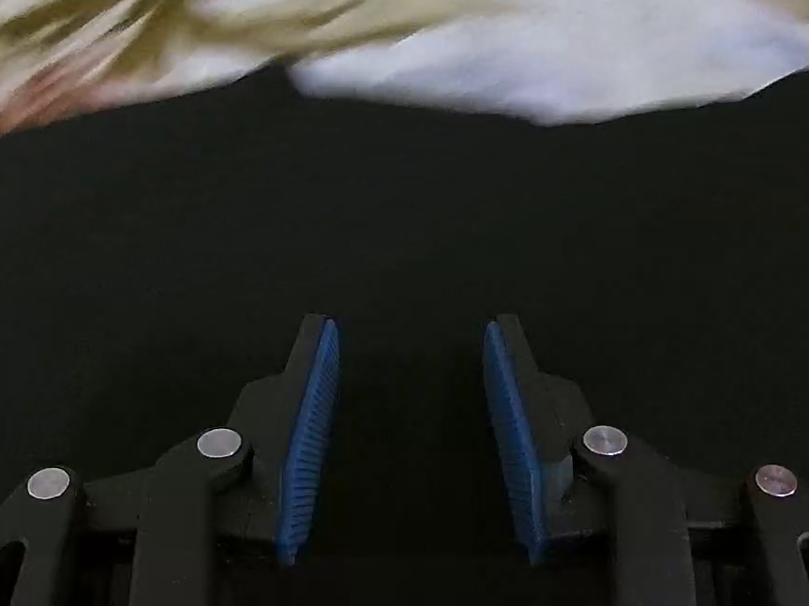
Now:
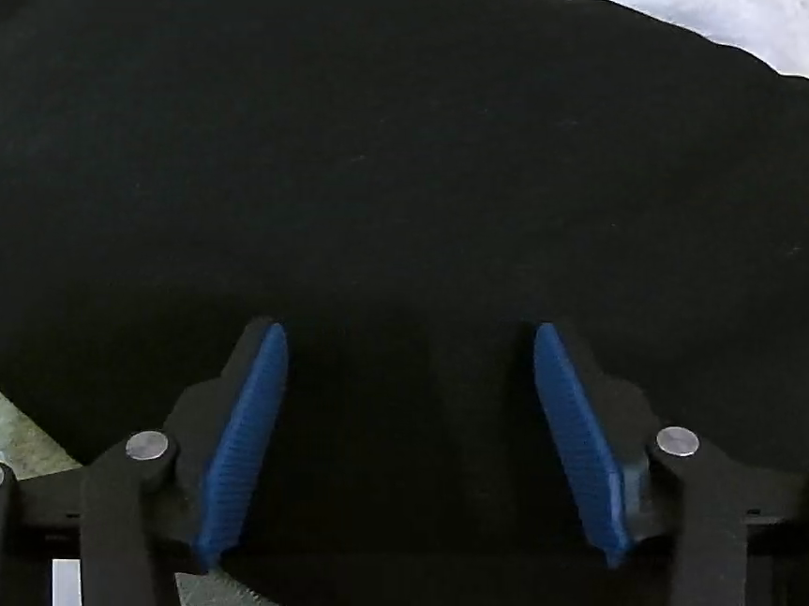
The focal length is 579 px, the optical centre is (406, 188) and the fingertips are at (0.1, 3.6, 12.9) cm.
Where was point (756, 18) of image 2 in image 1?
[554, 44]
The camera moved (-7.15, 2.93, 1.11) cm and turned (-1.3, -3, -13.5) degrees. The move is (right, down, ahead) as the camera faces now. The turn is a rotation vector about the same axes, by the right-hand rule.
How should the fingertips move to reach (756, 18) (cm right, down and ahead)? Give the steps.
In image 1: (554, 44)
Lens distortion: too large to triangulate
Depth by eye ≈ 22.3 cm
Right of the camera ≈ 16.1 cm
Down from the camera ≈ -7.9 cm
From the fingertips = (right, down, depth) - fingertips = (16.1, -7.9, 22.3) - (0.1, 3.6, 12.9) = (16.0, -11.5, 9.4) cm
If I closed now, would that point be between the fingertips? no
